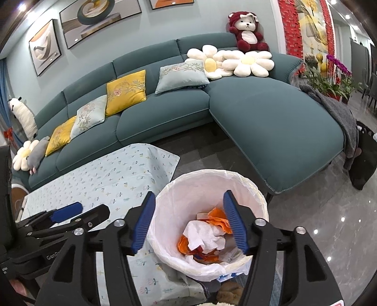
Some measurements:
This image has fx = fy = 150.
Q: What's the camera's distance to the spot at pixel [110, 157]? In centimeters, please.
A: That's 55.8 centimetres.
Q: For my depth test, please say which of the spot at pixel [64, 142] and the spot at pixel [300, 189] is the farther object.
A: the spot at pixel [64, 142]
Q: What's the depth of the spot at pixel [255, 113] in this frame? In centimeters, please.
A: Its depth is about 61.4 centimetres.
Q: What's the depth to the spot at pixel [80, 121]? In centimeters, please.
A: About 100.3 centimetres.
Q: From where the camera stands, is the spot at pixel [253, 156] or the spot at pixel [165, 74] closer?
A: The nearer one is the spot at pixel [253, 156].
